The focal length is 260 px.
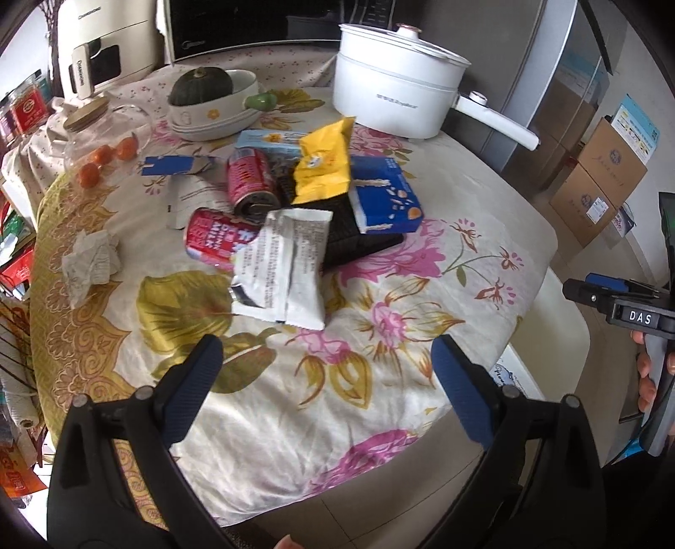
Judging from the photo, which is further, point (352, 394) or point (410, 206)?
point (410, 206)

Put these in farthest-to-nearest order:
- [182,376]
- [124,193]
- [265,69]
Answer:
1. [265,69]
2. [124,193]
3. [182,376]

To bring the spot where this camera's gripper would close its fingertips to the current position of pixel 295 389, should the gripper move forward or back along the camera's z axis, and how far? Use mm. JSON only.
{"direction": "forward", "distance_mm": 55}

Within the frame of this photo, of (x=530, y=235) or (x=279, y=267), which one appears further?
(x=530, y=235)

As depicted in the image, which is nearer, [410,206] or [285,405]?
[285,405]

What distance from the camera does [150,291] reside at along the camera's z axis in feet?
0.687

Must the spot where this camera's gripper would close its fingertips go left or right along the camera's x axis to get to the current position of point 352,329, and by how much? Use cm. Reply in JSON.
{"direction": "right", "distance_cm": 2.3}

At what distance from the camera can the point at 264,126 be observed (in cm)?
37.1

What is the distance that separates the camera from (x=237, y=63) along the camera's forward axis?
1.203ft

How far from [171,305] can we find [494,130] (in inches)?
26.82

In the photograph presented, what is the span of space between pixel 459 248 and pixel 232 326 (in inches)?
10.12

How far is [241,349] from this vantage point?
0.197 metres

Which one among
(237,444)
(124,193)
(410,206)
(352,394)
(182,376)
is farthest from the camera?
(124,193)

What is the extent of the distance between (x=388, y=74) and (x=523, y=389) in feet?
1.638

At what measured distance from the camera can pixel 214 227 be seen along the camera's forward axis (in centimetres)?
19.9

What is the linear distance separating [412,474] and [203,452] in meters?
0.455

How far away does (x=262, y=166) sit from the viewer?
251 mm

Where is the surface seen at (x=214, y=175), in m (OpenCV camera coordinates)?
(-0.143, -0.116, 0.297)

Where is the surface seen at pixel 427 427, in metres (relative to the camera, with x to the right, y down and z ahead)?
(0.092, 0.146, 0.189)

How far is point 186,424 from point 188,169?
9.55 inches

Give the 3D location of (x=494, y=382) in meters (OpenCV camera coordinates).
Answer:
(0.059, 0.041, 0.070)

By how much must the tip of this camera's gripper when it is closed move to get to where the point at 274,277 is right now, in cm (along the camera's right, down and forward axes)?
(-3.8, -2.6, 6.1)

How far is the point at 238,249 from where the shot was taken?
0.644 feet

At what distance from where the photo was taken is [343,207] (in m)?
0.244

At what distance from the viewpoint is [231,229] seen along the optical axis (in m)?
0.199

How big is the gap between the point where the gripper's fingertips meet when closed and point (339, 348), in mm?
86

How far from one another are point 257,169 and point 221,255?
0.334 ft
